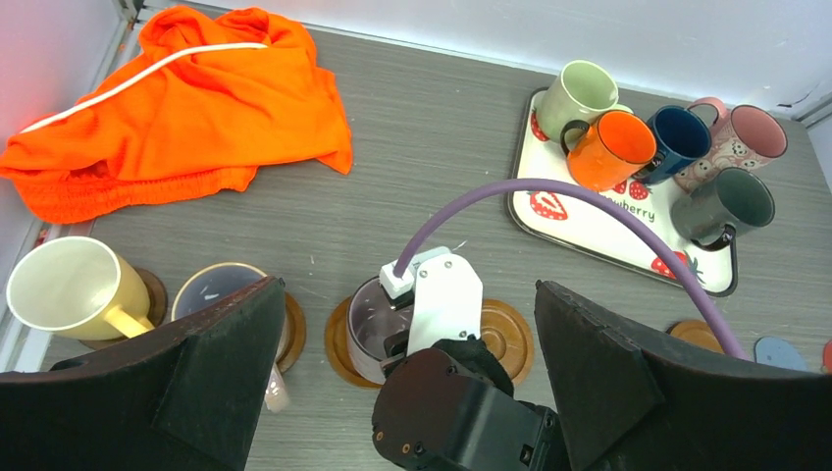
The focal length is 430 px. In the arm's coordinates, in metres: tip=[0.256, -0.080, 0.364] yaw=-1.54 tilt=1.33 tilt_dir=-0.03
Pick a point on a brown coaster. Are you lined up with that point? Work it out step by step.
Brown coaster: pixel (295, 319)
Where the gripper would land if it went straight down: (342, 391)
Offset right in the image ≈ -0.057 m
Offset up in the image ≈ 0.072 m
Image right, in the arm's axes = (cos(yaw), sin(yaw)) = (cos(-1.54), sin(-1.54)) = (0.031, -1.000)
Image up, in the arm's axes = (-sin(yaw), cos(yaw)) = (1.000, 0.031)
Move = offset right * image right + offset up * image up = -0.057 * (0.031, -1.000) + 0.072 * (1.000, 0.031) = (0.070, 0.059) m
New position = tip + move = (0.256, -0.080) + (0.070, 0.059) = (0.326, -0.021) m
Length of the move = sqrt(0.070^2 + 0.059^2) = 0.092 m
Lined up (within 0.02 m)? 0.092 >= 0.02, so no
